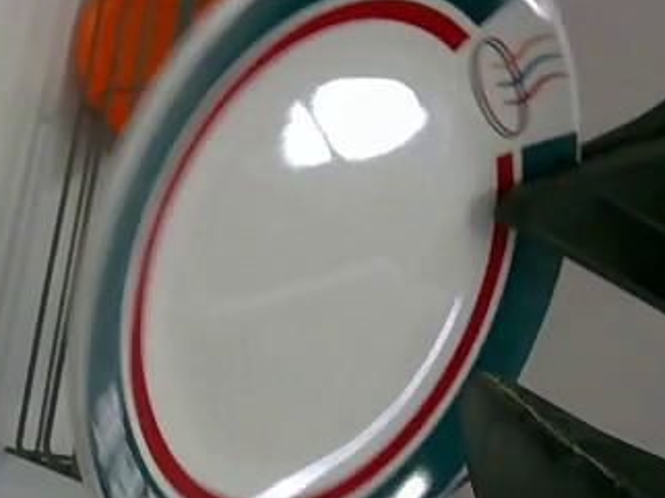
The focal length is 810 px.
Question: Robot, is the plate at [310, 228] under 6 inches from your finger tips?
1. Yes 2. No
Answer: 1

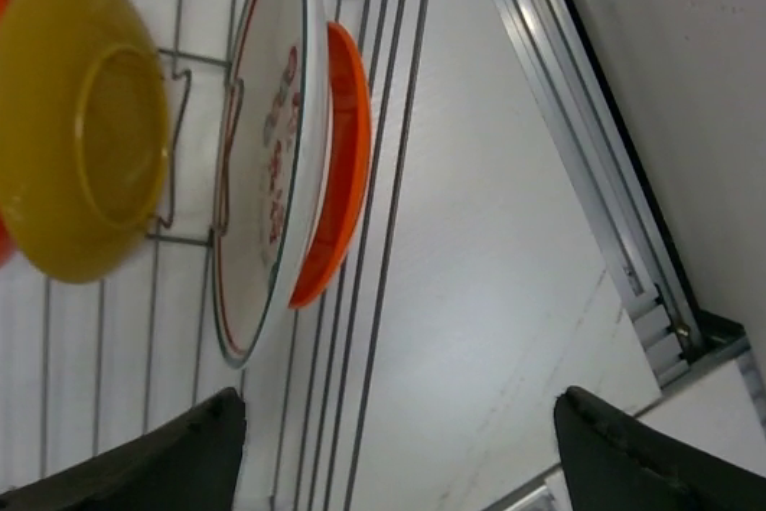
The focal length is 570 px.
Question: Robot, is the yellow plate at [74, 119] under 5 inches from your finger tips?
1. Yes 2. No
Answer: 2

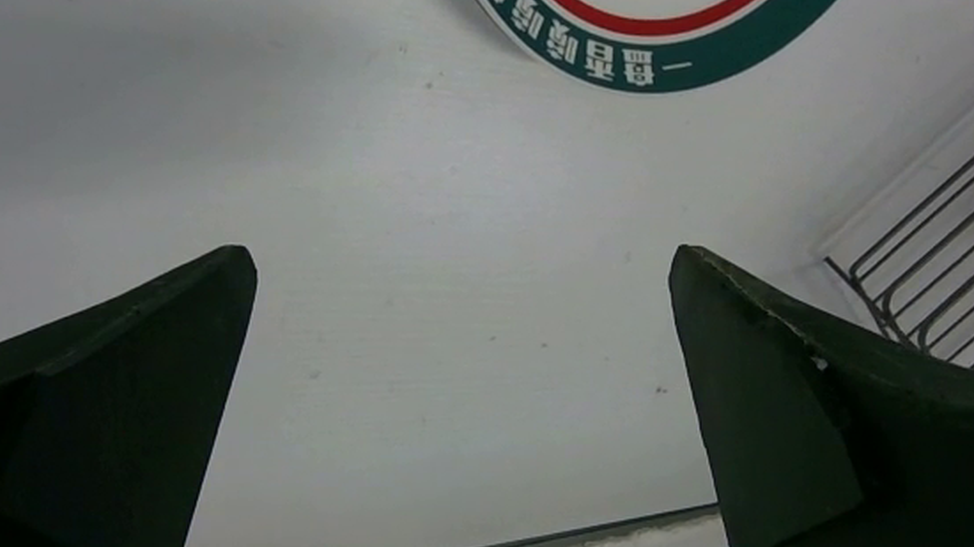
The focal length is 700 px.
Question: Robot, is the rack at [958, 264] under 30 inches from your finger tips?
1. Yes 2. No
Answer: 1

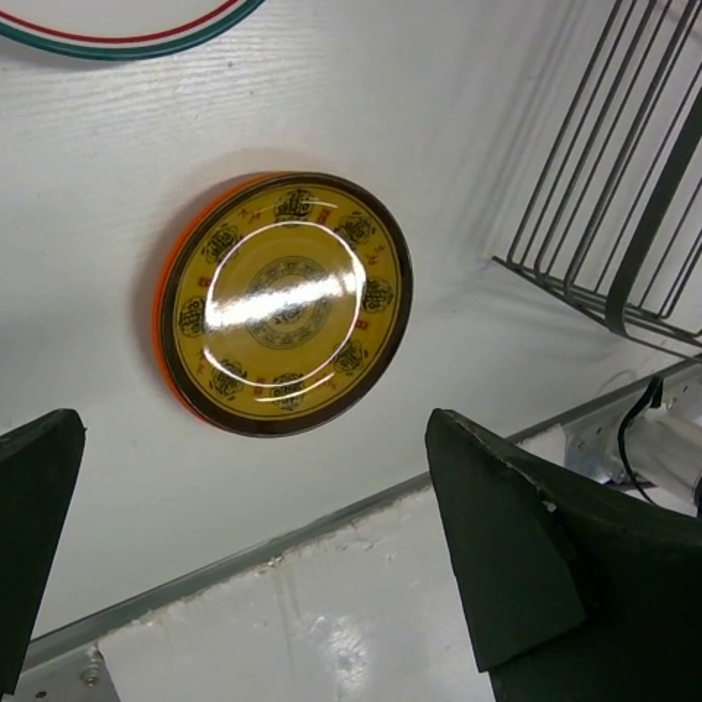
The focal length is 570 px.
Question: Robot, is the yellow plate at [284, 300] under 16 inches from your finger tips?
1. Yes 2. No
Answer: 1

